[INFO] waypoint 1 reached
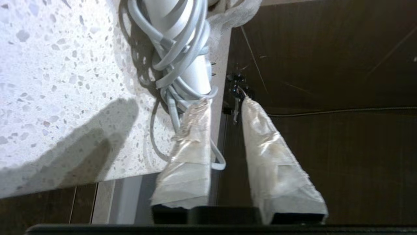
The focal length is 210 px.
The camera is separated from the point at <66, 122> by 11 centimetres.
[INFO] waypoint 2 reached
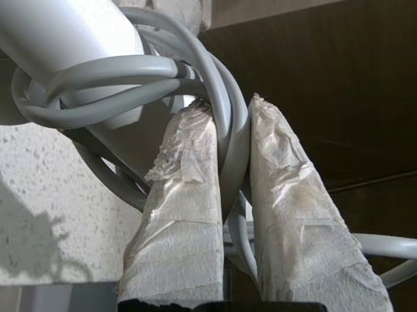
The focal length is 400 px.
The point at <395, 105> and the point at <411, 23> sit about 23 centimetres from each other.
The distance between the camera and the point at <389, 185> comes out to 105 centimetres.
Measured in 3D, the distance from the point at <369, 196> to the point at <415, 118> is 43 centimetres.
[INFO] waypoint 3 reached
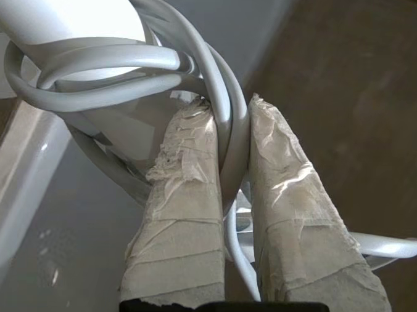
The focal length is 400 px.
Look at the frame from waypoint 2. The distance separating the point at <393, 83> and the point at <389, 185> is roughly 57 centimetres.
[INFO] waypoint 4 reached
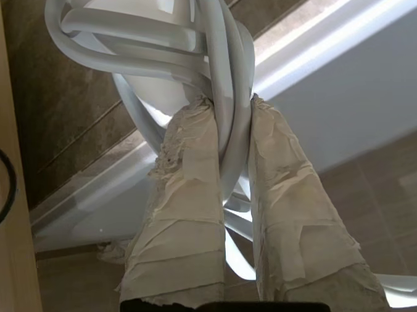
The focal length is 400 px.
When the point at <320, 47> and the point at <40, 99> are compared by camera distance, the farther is the point at <40, 99>.
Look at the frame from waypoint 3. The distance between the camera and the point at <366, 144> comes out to 109 centimetres.
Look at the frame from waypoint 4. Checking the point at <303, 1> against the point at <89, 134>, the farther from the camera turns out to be the point at <89, 134>.
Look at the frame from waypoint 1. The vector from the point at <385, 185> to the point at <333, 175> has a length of 20 centimetres.
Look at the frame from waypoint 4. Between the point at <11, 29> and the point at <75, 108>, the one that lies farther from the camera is the point at <11, 29>.
